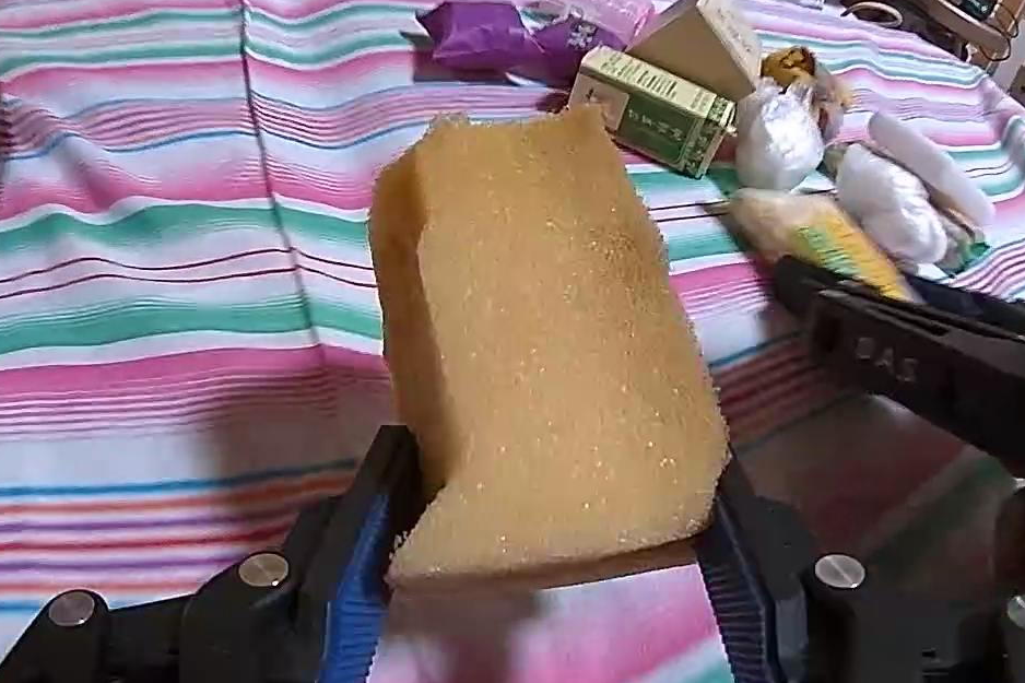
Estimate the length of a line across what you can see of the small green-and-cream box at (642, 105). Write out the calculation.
Actual size ≈ 6.9 cm
Opposite edges: (578, 73), (719, 144)
Size in the image = √((719 − 578)² + (144 − 73)²) = 158 px
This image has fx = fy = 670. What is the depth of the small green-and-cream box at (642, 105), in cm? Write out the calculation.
Distance from the camera = focal length × actual size / size in the image = 670 × 6.9 / 158 = 29.3 cm
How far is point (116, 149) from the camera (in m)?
0.210
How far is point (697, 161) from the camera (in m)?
0.291
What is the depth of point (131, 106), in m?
0.232
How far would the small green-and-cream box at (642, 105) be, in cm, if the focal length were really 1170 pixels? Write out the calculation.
Distance from the camera = focal length × actual size / size in the image = 1170 × 6.9 / 158 = 51.1 cm
